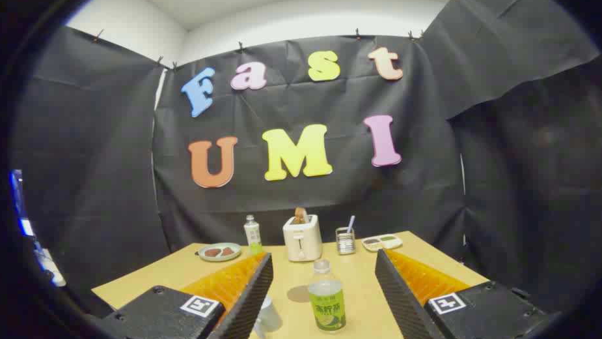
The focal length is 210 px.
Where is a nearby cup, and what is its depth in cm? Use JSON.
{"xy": [269, 317], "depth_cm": 29.1}
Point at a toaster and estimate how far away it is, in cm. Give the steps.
Position in the image: (302, 238)
Edge pixels: (284, 241), (320, 236)
Size in pixels = sqrt((320 - 284)^2 + (241 - 236)^2) = 36 px
Physical size ≈ 12.7 cm
Depth = focal length * physical size / size in pixels = 210 * 12.7 / 36 = 74.1 cm
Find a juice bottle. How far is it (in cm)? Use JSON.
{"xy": [327, 304], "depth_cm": 26.9}
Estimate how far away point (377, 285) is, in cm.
46.9
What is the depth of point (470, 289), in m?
0.06
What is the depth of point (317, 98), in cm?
108.4
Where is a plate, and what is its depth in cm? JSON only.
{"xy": [220, 251], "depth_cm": 75.4}
